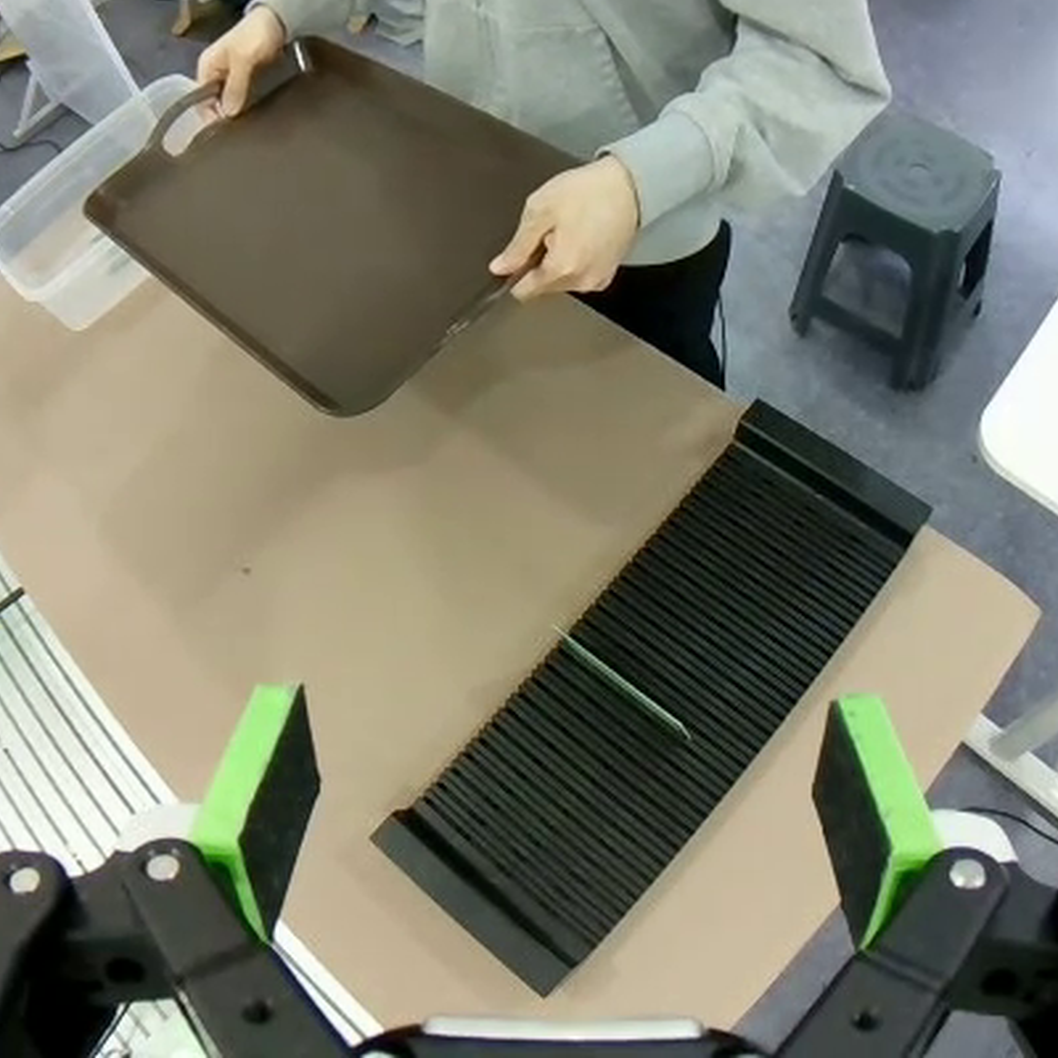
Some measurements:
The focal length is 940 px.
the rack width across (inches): 7.0
